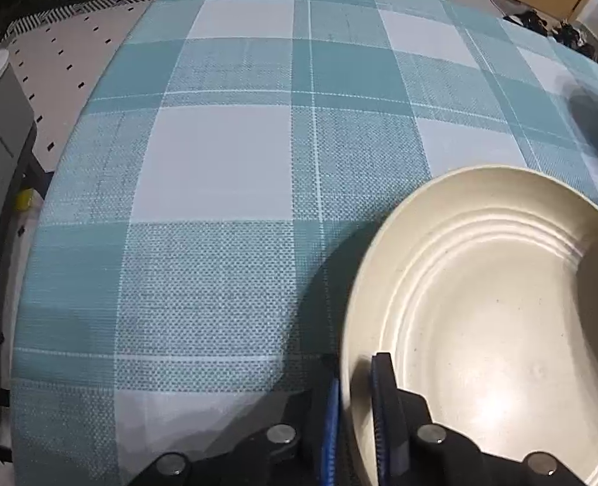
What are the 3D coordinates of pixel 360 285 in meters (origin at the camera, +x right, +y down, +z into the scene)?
(0.021, 0.015, 0.123)

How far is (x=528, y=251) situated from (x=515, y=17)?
177.6cm

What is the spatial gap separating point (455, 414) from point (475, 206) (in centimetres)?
9.6

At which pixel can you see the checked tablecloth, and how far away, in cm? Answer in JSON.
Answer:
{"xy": [243, 175], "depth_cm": 16.9}

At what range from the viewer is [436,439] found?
68 mm

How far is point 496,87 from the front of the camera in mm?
235

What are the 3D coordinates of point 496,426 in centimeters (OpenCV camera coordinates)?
(8.1, 7.7, 12.0)

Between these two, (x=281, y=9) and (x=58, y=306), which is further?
(x=281, y=9)

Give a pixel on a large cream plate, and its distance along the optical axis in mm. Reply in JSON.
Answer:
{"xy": [512, 339], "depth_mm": 137}

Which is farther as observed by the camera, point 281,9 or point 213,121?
point 281,9

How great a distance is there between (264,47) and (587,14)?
2.628m

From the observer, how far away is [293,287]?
0.480 ft

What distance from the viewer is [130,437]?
0.113 metres

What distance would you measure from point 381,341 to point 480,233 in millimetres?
75

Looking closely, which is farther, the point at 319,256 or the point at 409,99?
the point at 409,99

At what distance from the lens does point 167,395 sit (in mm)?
122

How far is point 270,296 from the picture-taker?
14.4 centimetres

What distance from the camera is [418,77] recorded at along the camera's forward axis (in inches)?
8.79

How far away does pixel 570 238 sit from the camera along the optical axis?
159 millimetres
